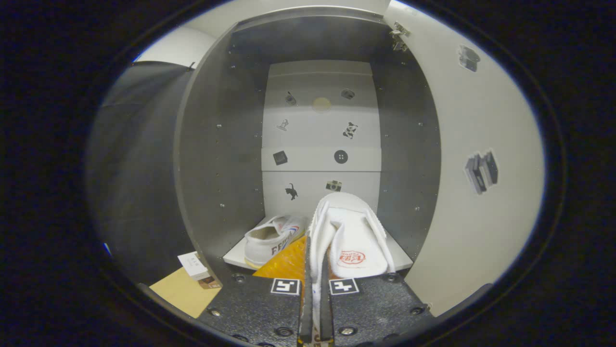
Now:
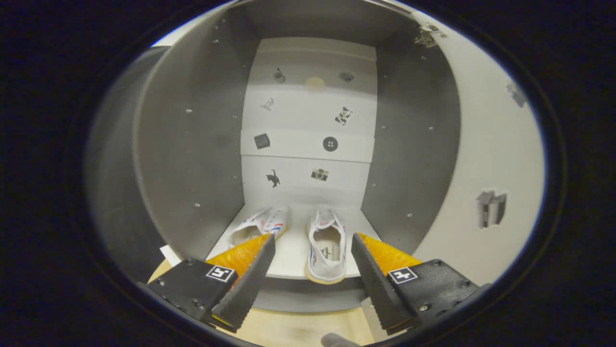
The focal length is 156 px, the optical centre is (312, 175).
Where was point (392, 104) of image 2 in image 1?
[389, 112]
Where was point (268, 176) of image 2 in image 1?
[287, 189]
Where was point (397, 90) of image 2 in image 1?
[391, 100]
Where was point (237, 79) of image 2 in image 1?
[254, 103]
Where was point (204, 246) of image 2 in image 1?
[224, 247]
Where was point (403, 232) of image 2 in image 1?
[413, 227]
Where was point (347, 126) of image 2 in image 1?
[355, 140]
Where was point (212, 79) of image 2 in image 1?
[233, 103]
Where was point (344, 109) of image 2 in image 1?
[350, 124]
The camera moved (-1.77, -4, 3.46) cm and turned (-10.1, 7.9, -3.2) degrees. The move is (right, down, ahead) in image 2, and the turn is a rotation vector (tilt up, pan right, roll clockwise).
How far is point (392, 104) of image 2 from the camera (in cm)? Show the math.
Same point in image 1: (389, 112)
Lens distortion: too large to triangulate
Estimated depth ≈ 27.1 cm
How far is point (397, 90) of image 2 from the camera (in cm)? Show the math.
Same point in image 1: (391, 100)
Lens distortion: too large to triangulate
Estimated depth ≈ 24.2 cm
